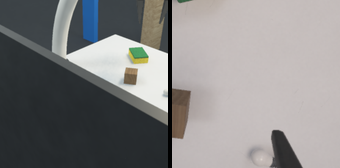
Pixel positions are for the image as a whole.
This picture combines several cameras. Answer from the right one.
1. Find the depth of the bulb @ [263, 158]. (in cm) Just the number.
38
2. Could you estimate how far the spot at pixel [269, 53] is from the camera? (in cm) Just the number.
34
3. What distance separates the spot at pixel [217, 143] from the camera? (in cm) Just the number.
39
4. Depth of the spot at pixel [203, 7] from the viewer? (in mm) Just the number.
308
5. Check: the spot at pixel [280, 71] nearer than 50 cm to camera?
Yes.
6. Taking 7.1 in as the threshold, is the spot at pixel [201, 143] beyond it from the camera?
Yes.
